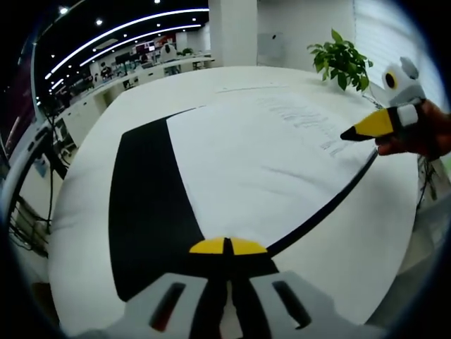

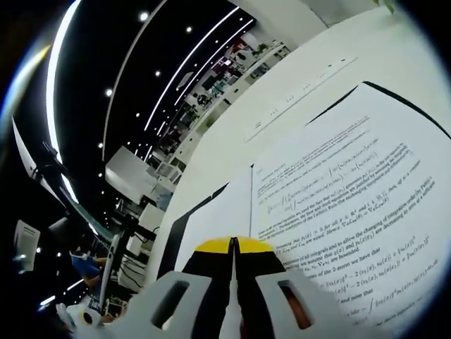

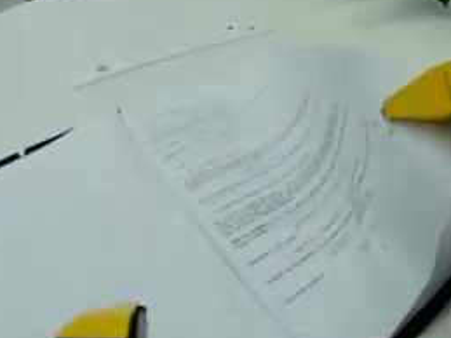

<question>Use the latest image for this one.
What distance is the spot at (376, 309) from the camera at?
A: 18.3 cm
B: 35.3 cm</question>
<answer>A</answer>
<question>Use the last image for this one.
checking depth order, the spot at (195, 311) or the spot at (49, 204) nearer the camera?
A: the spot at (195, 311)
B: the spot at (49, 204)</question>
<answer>A</answer>
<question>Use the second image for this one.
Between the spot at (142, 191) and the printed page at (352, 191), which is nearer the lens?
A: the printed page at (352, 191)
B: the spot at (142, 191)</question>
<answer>A</answer>
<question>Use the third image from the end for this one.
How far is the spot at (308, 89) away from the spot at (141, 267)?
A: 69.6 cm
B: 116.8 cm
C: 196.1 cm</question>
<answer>A</answer>
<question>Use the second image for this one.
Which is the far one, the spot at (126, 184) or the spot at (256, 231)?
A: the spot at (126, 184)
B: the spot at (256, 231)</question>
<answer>A</answer>
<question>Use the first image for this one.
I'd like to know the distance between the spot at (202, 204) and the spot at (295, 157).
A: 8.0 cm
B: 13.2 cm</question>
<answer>B</answer>
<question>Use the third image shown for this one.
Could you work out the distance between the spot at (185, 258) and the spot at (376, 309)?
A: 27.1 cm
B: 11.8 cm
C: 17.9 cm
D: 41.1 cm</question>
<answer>B</answer>
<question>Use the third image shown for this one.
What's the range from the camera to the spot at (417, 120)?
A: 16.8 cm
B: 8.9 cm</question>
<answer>A</answer>
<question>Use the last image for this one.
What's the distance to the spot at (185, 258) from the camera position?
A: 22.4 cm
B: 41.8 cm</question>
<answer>A</answer>
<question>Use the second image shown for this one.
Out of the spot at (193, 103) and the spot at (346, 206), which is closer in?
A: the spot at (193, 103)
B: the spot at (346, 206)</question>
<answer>B</answer>
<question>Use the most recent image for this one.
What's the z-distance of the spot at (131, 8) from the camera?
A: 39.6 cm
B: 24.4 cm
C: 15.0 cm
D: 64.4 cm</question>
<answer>D</answer>
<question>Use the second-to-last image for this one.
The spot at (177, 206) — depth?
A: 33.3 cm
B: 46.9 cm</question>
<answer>B</answer>
